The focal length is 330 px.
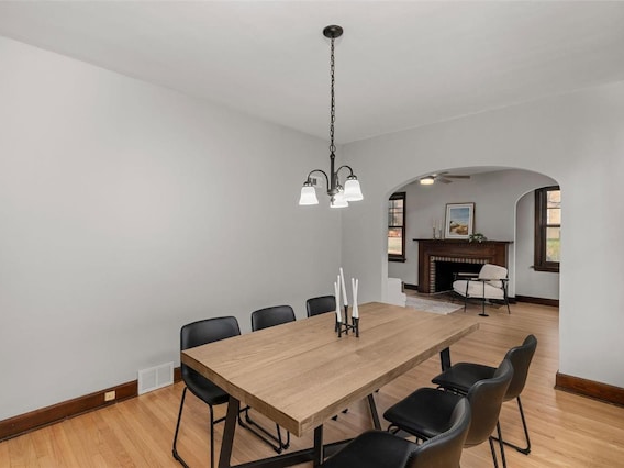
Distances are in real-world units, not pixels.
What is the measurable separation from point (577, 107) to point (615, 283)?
165cm

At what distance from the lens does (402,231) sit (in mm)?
8430

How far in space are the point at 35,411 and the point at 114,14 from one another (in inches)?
111

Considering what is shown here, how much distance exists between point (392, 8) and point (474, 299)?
637 centimetres

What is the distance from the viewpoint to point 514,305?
21.6 ft

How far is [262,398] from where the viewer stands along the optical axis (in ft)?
4.53

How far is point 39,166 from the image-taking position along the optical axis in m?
2.47

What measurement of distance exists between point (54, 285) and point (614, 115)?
4864mm

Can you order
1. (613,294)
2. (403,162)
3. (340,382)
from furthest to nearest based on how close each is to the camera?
(403,162) → (613,294) → (340,382)

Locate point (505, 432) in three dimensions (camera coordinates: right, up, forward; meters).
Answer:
(1.43, -1.46, 2.46)

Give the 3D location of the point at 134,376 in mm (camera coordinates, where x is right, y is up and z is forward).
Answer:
(-1588, -1274, 2965)

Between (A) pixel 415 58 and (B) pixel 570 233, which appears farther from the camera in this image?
(B) pixel 570 233

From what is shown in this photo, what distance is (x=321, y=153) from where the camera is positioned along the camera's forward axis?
187 inches

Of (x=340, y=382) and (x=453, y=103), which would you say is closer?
(x=340, y=382)

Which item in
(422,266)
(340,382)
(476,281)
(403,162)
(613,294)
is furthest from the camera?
(422,266)

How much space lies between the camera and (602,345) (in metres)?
3.01

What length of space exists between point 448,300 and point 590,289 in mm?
4037

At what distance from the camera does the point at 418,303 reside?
6.58 m

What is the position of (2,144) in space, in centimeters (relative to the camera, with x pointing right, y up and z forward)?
(-218, 63, 233)

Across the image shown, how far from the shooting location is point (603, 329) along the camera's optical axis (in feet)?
9.86

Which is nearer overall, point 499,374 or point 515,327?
point 499,374

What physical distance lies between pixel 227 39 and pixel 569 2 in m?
2.08

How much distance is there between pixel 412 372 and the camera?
3.45 metres
